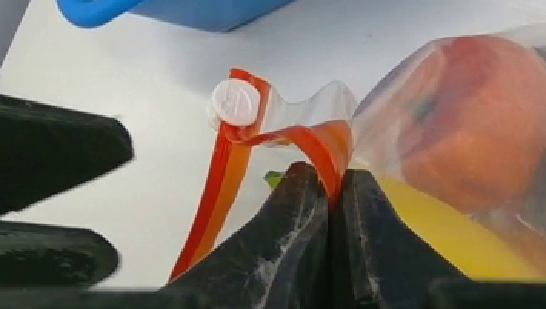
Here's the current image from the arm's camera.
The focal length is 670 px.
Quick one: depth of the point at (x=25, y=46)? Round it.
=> Estimated at 28 in.
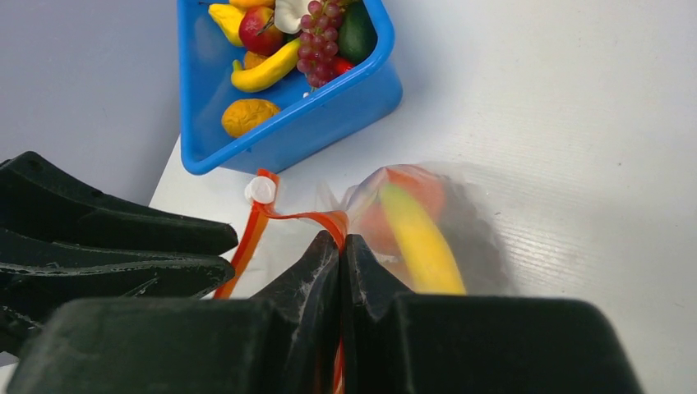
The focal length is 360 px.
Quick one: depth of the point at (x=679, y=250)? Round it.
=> Estimated at 11 in.
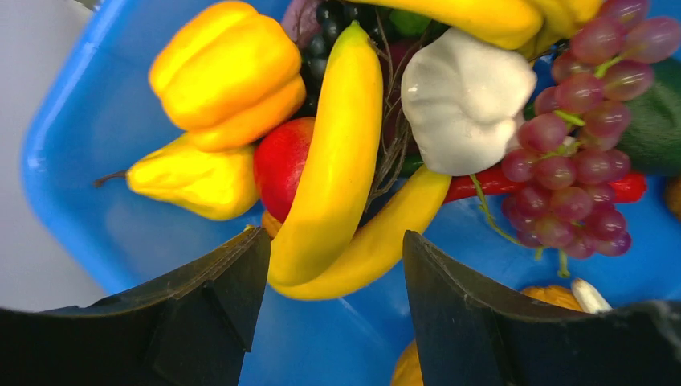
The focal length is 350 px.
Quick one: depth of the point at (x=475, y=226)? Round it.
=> Estimated at 10 in.
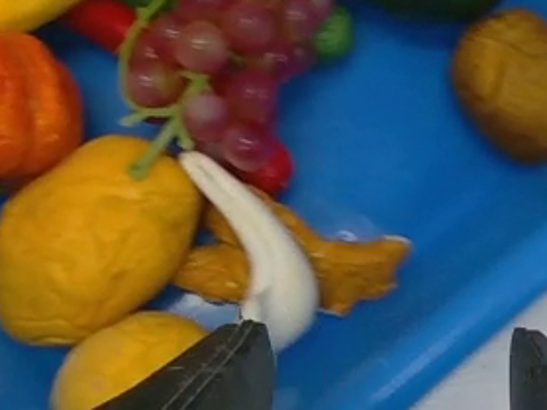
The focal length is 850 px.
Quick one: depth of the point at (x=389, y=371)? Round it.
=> Estimated at 9 in.
